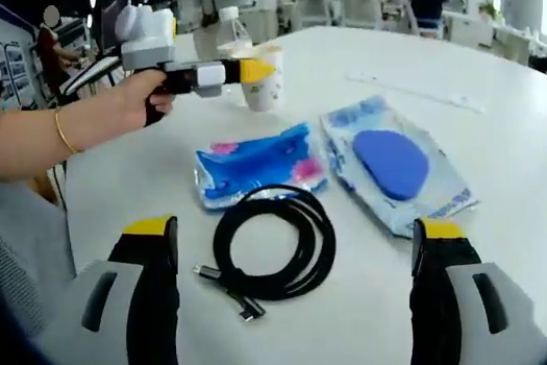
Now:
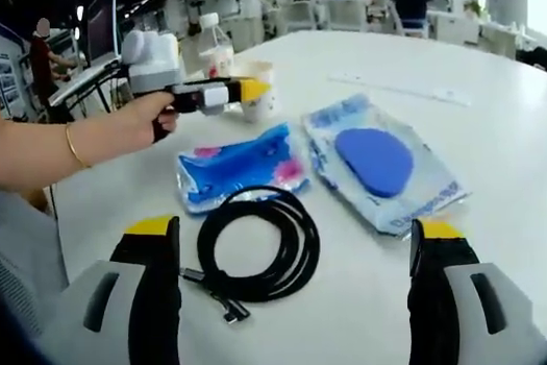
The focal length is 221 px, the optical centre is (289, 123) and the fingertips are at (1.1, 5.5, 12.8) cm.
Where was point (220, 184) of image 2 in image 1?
[237, 180]
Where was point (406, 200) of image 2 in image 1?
[421, 204]
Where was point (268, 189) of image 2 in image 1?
[286, 188]
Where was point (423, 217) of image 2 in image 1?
[431, 219]
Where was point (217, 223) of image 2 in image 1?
[233, 221]
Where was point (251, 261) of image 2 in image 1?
[268, 259]
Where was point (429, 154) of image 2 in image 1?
[444, 160]
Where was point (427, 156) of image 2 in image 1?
[442, 162]
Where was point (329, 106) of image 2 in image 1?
[348, 107]
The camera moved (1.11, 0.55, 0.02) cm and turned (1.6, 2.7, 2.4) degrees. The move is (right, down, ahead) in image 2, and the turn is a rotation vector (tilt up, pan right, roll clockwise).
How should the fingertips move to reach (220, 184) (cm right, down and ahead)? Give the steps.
Match in image 1: (237, 180)
Lens distortion: small
Corrected for the turn = (237, 180) rotated by (-1.6, -2.7, -2.4) degrees = (228, 190)
Shift in x = 228 - 220 = 8 px, too small to triangulate
Estimated depth ~ 22.2 cm
Right of the camera ~ -7.4 cm
Down from the camera ~ 6.5 cm
Offset = (right, down, depth) - fingertips = (-7.4, 6.5, 22.2) - (1.1, 5.5, 12.8) = (-8.5, 1.0, 9.4) cm
Is that point where the fingertips would close? no
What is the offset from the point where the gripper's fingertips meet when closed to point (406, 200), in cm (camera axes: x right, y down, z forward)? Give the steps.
Match in image 1: (421, 204)
Lens distortion: too large to triangulate
Estimated depth ~ 18.0 cm
Right of the camera ~ 11.2 cm
Down from the camera ~ 7.4 cm
Offset = (right, down, depth) - fingertips = (11.2, 7.4, 18.0) - (1.1, 5.5, 12.8) = (10.1, 1.9, 5.2) cm
Is that point where the fingertips would close? no
